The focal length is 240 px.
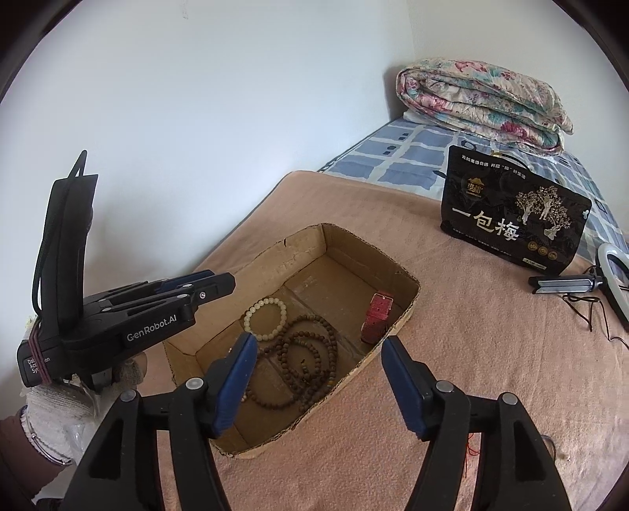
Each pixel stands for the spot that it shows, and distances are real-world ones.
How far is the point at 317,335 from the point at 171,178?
1.077 feet

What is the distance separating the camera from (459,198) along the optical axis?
298mm

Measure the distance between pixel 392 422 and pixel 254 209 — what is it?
17.98 inches

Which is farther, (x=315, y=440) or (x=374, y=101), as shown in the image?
(x=374, y=101)

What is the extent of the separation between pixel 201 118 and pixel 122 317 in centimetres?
36.7

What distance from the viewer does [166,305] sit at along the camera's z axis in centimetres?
10.9

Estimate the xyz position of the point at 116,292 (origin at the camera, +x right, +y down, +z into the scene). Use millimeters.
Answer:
(-161, 16, 145)

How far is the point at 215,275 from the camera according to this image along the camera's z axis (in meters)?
0.18

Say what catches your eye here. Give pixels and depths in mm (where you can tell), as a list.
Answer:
- thin red cord (468, 452)
- long brown wooden bead strand (305, 366)
- cream bead bracelet (265, 318)
- tan blanket (491, 354): 221 mm
- cardboard box (409, 293)
- pink-strapped wristwatch (376, 317): 223 mm

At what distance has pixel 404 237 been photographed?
0.37 metres

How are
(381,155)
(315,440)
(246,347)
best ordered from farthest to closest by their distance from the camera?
(381,155) → (315,440) → (246,347)

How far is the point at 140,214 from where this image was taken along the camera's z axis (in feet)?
0.97

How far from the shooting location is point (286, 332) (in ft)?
0.94

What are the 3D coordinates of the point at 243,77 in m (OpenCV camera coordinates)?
(-0.136, -0.364, 0.325)

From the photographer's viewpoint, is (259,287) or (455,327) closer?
(455,327)

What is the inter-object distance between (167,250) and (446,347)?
0.44 meters

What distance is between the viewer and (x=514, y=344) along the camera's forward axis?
0.22 meters

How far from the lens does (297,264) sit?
340 mm
